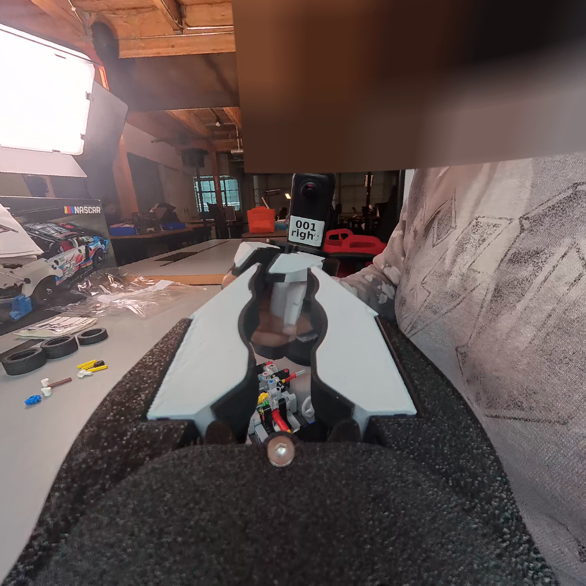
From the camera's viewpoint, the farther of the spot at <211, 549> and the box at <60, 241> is the box at <60, 241>.
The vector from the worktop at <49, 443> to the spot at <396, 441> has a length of 34.9 cm.
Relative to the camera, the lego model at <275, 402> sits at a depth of 23.7 cm.
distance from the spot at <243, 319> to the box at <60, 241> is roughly 72.7 cm
